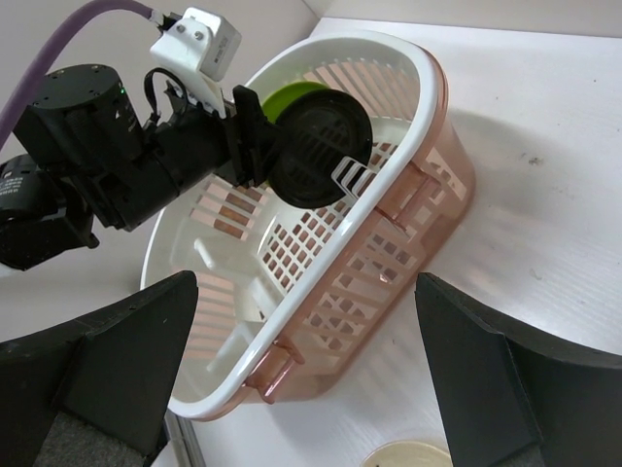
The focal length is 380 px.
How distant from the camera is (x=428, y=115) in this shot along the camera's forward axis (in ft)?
0.927

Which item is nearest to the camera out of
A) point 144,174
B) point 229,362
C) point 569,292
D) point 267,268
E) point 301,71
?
point 144,174

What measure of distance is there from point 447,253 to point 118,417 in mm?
370

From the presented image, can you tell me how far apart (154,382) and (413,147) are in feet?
0.763

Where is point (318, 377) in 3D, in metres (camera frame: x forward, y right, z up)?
(0.402, -0.001, -0.154)

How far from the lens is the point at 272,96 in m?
0.460

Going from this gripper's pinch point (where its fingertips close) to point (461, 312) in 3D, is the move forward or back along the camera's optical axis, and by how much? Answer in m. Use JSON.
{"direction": "back", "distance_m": 0.050}

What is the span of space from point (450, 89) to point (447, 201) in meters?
0.204

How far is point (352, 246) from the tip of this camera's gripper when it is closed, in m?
0.156

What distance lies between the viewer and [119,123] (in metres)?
0.251

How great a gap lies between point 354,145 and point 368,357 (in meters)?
0.258

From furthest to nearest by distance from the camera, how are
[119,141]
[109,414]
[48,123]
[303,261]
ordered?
[303,261] → [119,141] → [48,123] → [109,414]

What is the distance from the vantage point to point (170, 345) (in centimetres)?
12.3

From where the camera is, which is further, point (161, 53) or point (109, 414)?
point (161, 53)

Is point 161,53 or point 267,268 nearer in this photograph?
point 161,53

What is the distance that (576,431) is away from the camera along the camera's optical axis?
5.8 cm

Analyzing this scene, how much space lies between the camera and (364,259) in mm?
327

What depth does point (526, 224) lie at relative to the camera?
1.208ft

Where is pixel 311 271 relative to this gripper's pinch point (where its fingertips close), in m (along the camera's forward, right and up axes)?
(0.148, 0.000, -0.013)

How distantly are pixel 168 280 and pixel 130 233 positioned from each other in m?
0.768

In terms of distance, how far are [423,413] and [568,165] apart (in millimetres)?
275

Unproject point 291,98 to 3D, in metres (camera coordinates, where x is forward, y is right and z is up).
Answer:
(0.473, -0.035, 0.164)

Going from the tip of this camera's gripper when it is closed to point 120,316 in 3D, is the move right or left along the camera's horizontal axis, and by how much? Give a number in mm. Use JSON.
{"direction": "left", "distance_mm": 44}

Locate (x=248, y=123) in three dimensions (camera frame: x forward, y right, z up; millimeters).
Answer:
(335, -63, 95)

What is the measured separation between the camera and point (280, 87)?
503 mm

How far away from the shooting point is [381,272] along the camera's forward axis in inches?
14.13

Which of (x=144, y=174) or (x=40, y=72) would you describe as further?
(x=144, y=174)
